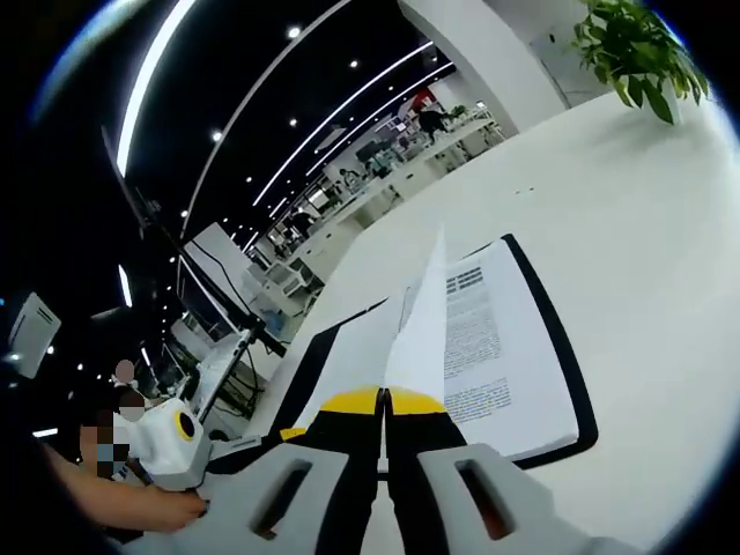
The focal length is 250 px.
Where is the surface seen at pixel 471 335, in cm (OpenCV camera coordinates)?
(9.8, 5.7, 24.4)

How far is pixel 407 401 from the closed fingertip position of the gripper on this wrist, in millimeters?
36

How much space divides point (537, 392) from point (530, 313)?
88 mm

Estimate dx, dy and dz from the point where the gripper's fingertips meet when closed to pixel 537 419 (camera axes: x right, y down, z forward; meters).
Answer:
(0.109, 0.036, 0.003)

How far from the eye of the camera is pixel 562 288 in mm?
205

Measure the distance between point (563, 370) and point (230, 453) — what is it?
30.1 centimetres

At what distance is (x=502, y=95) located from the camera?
1686 millimetres

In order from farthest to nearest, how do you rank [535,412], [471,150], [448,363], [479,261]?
[471,150], [479,261], [448,363], [535,412]

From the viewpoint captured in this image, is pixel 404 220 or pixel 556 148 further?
pixel 404 220

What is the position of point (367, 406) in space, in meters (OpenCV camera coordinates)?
(-0.005, 0.049, 0.088)

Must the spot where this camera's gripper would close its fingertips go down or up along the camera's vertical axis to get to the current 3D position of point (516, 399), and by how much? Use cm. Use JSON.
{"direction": "down", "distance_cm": 2.9}

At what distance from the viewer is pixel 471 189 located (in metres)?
0.613

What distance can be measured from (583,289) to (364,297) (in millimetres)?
437

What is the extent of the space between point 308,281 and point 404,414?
316.7cm

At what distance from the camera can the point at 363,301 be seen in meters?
0.538

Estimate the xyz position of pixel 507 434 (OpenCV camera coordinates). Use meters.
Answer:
(0.094, 0.111, 0.136)

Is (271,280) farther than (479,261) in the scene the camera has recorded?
Yes

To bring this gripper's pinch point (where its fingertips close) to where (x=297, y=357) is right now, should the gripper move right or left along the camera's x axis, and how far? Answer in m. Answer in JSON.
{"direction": "left", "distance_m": 0.204}

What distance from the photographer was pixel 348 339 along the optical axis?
44.6 centimetres

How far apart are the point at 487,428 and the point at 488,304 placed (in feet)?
0.478

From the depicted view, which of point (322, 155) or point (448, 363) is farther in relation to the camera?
point (322, 155)

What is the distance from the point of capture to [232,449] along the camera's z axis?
162 millimetres

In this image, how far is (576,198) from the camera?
27.2 cm

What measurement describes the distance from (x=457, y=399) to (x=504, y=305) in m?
0.114

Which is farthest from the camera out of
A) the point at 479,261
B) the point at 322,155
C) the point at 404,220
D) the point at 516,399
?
the point at 322,155

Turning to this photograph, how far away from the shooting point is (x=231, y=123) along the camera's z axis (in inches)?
79.61

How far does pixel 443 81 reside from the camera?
4.520 metres
